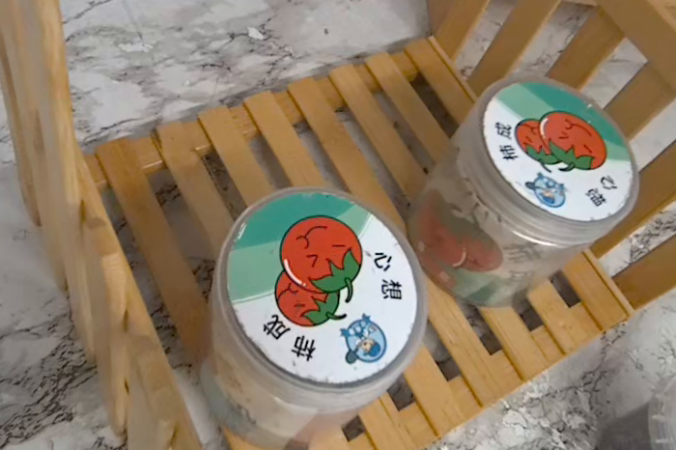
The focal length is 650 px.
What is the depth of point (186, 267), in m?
0.34
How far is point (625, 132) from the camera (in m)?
0.35
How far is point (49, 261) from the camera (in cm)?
34.1
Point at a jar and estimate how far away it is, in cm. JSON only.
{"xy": [316, 290], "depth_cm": 24.6}
